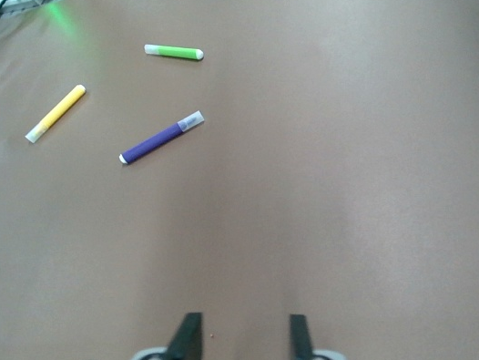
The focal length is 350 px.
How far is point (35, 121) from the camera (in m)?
0.628
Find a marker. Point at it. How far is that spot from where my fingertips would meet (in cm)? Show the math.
Where the fingertips would meet: at (247, 334), depth ~ 16.4 cm
Marker: at (176, 129), depth ~ 49.5 cm
Forward = object depth - fingertip depth = 49.5 - 16.4 = 33.1 cm
Right of the fingertips ~ -12.2 cm
Down from the fingertips ~ -16.7 cm
Distance = sqrt(forward**2 + right**2 + down**2) = sqrt(33.1**2 + (-12.2)**2 + (-16.7)**2) = 39.0 cm
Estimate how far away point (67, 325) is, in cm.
39.0
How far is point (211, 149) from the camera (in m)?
0.469
